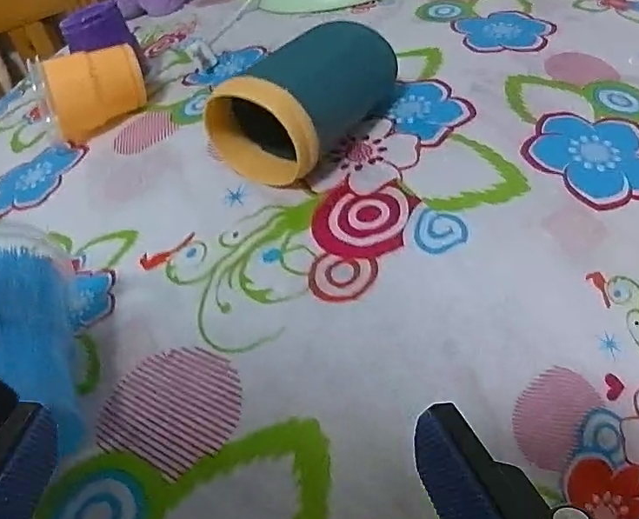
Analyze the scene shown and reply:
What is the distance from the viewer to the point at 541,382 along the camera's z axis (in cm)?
17.3

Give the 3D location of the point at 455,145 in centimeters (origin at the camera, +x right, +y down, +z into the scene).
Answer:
(7.4, -6.0, 27.7)

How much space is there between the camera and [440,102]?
12.29 inches

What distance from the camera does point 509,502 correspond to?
0.263ft

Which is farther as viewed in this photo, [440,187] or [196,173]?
[196,173]

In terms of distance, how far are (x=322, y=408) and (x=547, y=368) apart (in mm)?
82

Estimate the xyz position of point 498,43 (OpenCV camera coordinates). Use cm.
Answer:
(13.7, -15.7, 35.9)

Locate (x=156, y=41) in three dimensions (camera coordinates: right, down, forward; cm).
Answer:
(-16.7, -23.4, 51.6)

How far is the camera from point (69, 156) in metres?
0.365

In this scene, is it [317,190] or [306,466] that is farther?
[317,190]

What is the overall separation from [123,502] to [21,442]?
93 millimetres

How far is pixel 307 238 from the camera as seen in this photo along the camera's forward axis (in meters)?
0.248

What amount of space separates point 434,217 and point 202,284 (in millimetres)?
110

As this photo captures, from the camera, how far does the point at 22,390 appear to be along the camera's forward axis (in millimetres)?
156

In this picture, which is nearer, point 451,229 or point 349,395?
point 349,395

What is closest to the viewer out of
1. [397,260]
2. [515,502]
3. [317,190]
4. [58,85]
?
[515,502]

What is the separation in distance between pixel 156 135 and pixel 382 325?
0.230 metres

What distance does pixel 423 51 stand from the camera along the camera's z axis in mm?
368

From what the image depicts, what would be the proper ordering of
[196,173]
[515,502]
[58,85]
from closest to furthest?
1. [515,502]
2. [196,173]
3. [58,85]

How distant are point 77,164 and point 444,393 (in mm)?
299

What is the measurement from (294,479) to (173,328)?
0.090 meters

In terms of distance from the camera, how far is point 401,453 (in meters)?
0.166

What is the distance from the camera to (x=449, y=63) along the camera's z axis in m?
0.348
